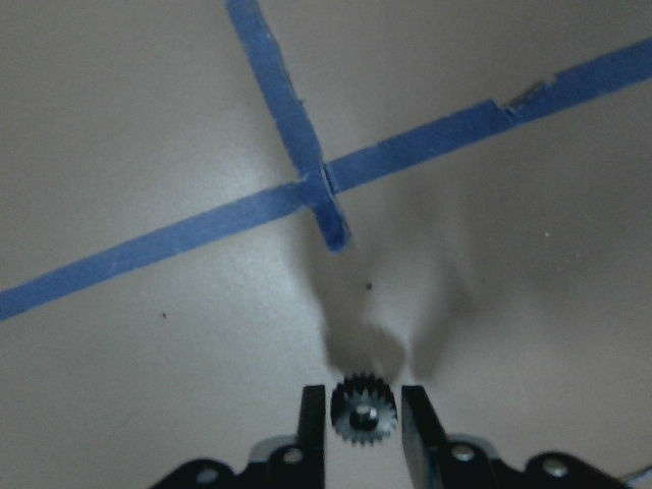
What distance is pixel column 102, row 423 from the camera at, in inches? The camera is 7.6 in from pixel column 102, row 423.
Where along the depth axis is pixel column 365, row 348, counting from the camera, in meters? Roughly 0.166 m from the viewpoint.
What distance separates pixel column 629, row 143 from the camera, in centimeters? It's about 13.2 cm away.
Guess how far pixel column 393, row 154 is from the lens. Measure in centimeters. 14.0 cm or so.
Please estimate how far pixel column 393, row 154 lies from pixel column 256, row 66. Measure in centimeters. I get 4.7 cm.
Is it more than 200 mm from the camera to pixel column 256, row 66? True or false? false
